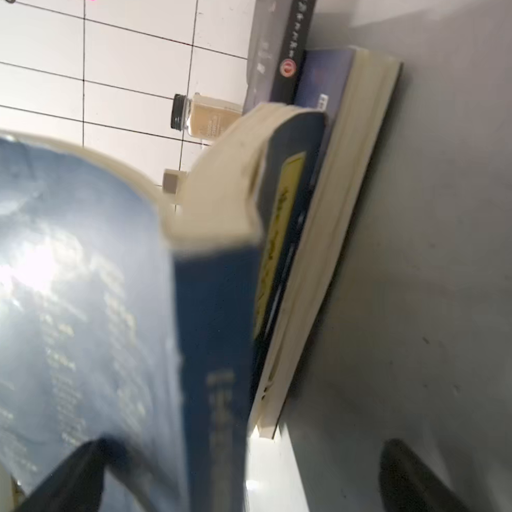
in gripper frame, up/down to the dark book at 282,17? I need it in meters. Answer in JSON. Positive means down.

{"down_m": -0.113}

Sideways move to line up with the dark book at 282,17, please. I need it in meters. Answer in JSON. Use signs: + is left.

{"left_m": -0.019}

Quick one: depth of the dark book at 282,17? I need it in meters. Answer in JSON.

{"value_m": 0.181}

